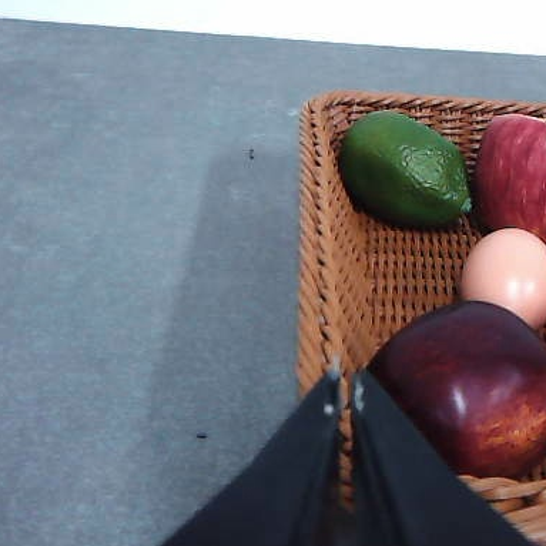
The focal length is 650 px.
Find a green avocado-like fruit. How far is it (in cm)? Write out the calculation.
Pixel: (405, 168)
Endpoints: (341, 141), (471, 206)
Apparent span = √((471 − 341)² + (206 − 141)²) = 145 px
Actual span ≈ 8.3 cm
Distance from the camera = focal length × actual span / apparent span = 650 × 8.3 / 145 = 37.2 cm
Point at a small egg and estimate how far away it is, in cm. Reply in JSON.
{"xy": [508, 275], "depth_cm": 28.4}
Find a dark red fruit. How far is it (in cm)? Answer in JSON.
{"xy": [474, 384], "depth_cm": 19.9}
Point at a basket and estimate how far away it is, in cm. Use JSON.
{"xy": [334, 265], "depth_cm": 25.8}
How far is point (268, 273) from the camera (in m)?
0.35
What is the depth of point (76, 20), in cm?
68.1
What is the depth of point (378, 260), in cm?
34.9
